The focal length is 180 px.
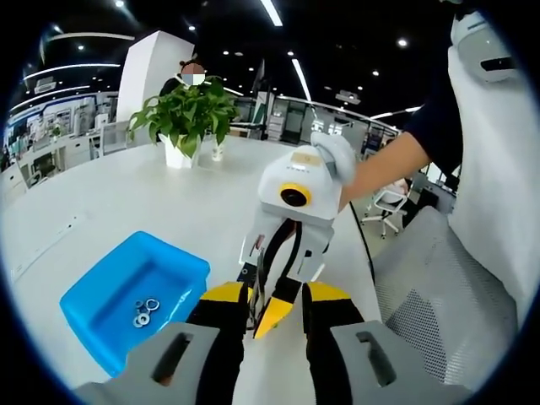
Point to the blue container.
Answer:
(94, 321)

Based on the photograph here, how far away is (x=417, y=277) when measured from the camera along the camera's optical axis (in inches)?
7.49

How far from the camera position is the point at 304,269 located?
0.518ft

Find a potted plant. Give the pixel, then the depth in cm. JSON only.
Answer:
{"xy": [181, 117], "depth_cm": 45.4}

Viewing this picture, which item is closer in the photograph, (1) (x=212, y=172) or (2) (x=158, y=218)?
(2) (x=158, y=218)

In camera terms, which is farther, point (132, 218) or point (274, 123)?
point (274, 123)

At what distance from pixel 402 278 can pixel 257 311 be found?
0.782 feet

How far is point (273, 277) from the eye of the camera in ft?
0.802

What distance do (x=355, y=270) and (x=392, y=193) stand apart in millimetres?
1847

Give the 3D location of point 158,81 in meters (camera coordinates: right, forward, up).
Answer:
(-1.984, 2.044, 2.103)

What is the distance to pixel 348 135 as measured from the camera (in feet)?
16.227

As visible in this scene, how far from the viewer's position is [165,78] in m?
2.152

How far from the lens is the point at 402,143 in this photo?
0.220 meters

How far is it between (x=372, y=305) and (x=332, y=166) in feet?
0.719

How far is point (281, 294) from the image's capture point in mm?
144

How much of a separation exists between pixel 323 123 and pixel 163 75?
4502mm

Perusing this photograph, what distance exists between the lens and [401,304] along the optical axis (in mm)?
187

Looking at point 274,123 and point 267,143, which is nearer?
point 267,143

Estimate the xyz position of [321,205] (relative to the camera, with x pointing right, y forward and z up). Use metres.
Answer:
(0.041, 0.148, -0.002)
